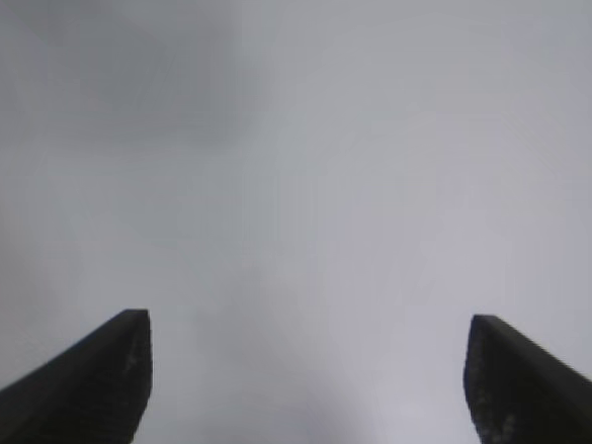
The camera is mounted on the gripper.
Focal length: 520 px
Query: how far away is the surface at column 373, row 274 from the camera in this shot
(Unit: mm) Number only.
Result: 312
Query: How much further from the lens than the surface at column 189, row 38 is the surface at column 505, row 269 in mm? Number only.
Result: 41
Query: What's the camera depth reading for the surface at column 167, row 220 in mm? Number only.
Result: 297
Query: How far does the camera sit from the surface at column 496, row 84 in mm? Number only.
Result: 285
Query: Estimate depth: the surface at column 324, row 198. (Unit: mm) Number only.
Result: 297
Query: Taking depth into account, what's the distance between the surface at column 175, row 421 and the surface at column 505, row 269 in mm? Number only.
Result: 225
